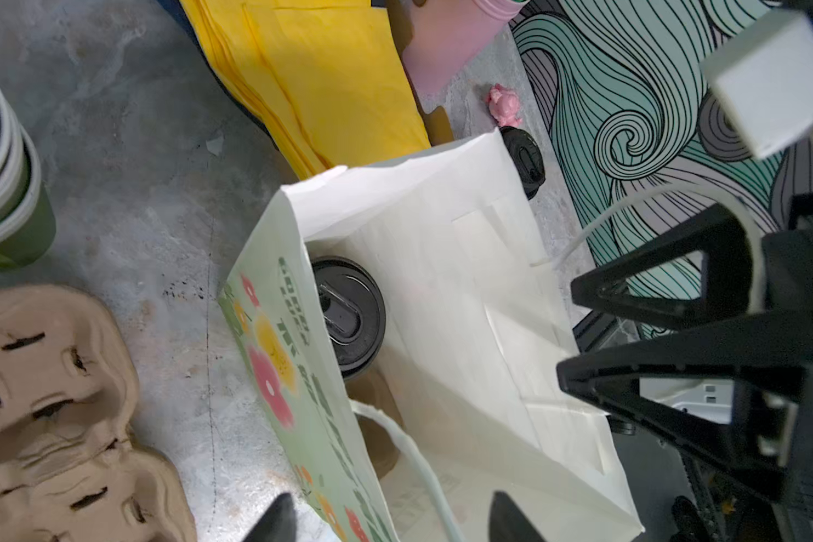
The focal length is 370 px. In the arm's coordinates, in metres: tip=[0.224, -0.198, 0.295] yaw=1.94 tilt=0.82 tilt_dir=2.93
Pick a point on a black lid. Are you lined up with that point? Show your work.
Black lid: pixel (520, 144)
Where the gripper would land if it went straight down: (231, 414)
Gap right in the picture ≈ 0.289 m
Gap up in the picture ≈ 0.288 m
Picture right, in the arm's axes = (cos(yaw), sin(yaw)) = (cos(1.94), sin(1.94)) = (-0.361, 0.933)
Picture up, in the arm's axes = (-sin(yaw), cos(yaw)) = (-0.933, -0.361)
Move = gap right · picture right + gap up · picture up = 0.289 · (-0.361, 0.933) + 0.288 · (-0.933, -0.361) = (-0.373, 0.166) m
Goal = tip + move = (0.224, -0.198) + (-0.373, 0.166) = (-0.149, -0.032) m
Length of the move = √((-0.373)² + 0.166²) = 0.408 m
Lined up (within 0.02 m)? 0.408 ≥ 0.02, so no
